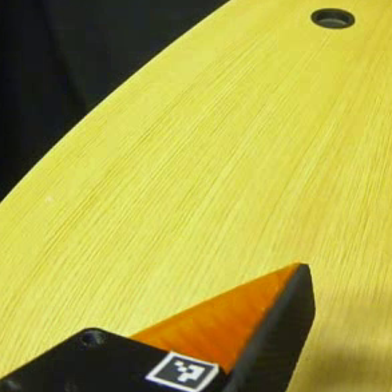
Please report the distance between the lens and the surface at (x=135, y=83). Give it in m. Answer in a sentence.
The z-distance from the camera to the surface at (x=135, y=83) is 0.389 meters.
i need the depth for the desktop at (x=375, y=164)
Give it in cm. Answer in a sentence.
The estimated depth of the desktop at (x=375, y=164) from the camera is 29.4 centimeters.
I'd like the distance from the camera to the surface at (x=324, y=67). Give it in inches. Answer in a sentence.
In this image, the depth of the surface at (x=324, y=67) is roughly 14.9 inches.
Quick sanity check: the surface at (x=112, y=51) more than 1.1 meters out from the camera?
no
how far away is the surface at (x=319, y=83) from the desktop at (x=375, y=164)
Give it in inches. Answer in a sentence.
The distance of the desktop at (x=375, y=164) from the surface at (x=319, y=83) is about 4.5 inches.
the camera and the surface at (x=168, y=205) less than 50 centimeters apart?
yes
